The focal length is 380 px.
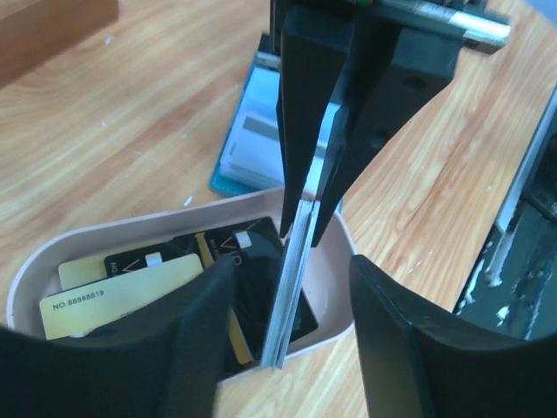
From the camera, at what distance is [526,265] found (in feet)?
1.112

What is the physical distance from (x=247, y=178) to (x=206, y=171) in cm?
3.3

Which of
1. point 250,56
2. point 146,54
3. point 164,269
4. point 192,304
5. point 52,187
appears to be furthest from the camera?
point 250,56

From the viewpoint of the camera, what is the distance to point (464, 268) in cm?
31.6

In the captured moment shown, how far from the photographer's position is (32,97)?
0.269 meters

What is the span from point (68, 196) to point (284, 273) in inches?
6.29

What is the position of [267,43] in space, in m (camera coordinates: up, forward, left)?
(0.087, 0.198, 0.006)

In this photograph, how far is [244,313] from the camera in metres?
0.232

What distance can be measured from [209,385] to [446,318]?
0.063 meters

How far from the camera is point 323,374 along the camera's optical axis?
24.9 cm

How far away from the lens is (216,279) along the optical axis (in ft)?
0.369

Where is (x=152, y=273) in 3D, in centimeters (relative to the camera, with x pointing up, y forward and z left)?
(-3.8, 22.0, 7.3)

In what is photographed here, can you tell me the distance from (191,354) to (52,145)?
0.232 m

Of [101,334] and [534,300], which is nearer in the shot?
[101,334]

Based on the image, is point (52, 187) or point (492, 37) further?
point (52, 187)

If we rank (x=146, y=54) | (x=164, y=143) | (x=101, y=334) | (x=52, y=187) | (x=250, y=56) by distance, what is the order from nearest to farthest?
(x=101, y=334) < (x=52, y=187) < (x=164, y=143) < (x=146, y=54) < (x=250, y=56)

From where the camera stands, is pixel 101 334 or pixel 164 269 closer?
pixel 101 334

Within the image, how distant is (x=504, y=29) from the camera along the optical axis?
118mm

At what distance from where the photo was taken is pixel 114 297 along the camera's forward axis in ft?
0.690

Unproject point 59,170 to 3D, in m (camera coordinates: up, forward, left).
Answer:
(0.026, 0.254, 0.145)

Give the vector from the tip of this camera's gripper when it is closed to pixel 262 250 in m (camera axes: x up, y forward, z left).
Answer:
(-0.008, 0.104, 0.016)

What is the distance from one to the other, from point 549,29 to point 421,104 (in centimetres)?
58.2

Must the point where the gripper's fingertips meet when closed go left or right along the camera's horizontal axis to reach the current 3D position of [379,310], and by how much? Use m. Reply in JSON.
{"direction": "right", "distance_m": 0.019}

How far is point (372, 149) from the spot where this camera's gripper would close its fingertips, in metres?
0.056

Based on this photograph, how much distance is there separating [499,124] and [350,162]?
13.29 inches

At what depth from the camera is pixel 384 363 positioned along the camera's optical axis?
0.088 meters

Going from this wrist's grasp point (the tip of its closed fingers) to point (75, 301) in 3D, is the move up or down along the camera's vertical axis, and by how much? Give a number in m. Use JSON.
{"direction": "down", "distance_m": 0.030}
